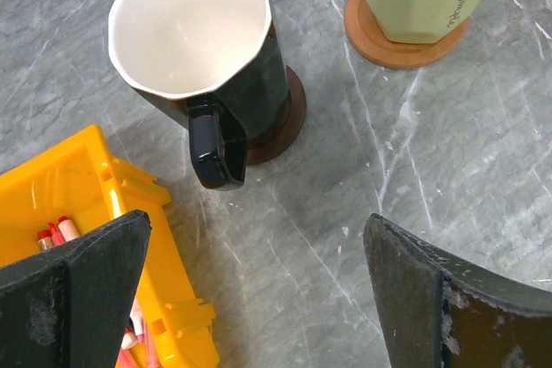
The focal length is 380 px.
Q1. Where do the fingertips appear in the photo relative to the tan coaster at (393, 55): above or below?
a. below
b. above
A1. a

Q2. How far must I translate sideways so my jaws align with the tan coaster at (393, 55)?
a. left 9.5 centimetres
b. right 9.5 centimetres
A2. b

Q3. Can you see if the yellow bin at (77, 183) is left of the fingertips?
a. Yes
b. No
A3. a

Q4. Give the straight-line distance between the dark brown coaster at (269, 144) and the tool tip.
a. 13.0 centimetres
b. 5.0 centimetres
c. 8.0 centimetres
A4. a

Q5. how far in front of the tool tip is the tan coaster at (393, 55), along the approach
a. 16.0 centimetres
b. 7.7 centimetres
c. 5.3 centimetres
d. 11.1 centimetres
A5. a

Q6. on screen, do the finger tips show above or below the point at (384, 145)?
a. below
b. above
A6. a

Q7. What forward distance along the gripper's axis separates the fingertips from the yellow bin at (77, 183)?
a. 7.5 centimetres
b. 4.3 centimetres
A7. a

